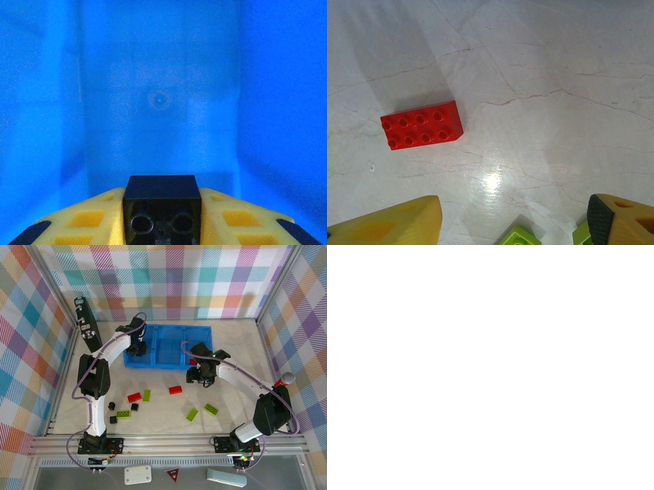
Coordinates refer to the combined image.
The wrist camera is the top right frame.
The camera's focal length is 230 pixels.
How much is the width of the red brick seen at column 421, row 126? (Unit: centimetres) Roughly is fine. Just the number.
3
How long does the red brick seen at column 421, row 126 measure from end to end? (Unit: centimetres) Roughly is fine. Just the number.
7
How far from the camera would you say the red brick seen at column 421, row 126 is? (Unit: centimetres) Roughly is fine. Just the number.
19
